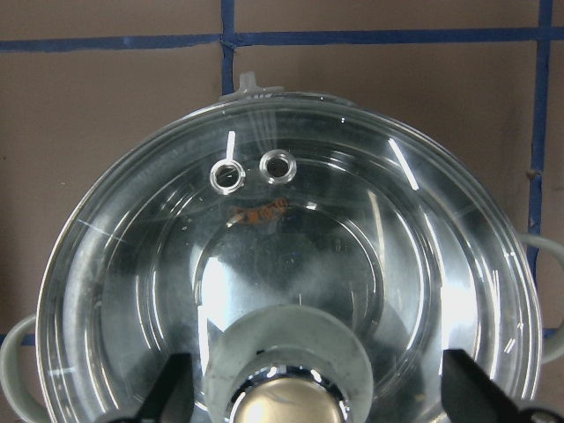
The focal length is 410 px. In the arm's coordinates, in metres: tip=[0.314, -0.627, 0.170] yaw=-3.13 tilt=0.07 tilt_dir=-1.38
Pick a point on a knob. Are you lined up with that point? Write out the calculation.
Knob: pixel (286, 406)
Spot straight below the gripper: (313, 359)
Offset right in the image ≈ -0.010 m
Offset up in the image ≈ -0.007 m
Image right, in the arm's axes = (cos(yaw), sin(yaw)) = (cos(-3.13), sin(-3.13)) = (-1.000, -0.012)
Image up, in the arm's axes = (-sin(yaw), cos(yaw)) = (0.012, -1.000)
Move = offset right × image right + offset up × image up = -0.010 × (-1.000, -0.012) + (-0.007) × (0.012, -1.000) = (0.010, 0.007) m
New position = tip + move = (0.314, -0.627) + (0.010, 0.007) = (0.324, -0.620) m
Length of the move = √(0.010² + 0.007²) = 0.012 m
Lined up (within 0.02 m)? 0.012 < 0.02, so yes
